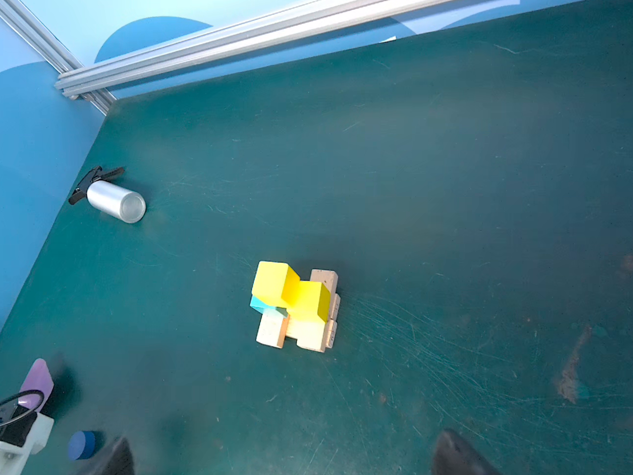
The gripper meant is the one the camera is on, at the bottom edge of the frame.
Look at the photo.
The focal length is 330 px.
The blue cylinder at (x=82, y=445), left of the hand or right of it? Left
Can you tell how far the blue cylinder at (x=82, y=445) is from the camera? 40.3 cm
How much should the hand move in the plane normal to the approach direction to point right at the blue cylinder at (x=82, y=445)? Left 23.0 cm, down 28.0 cm
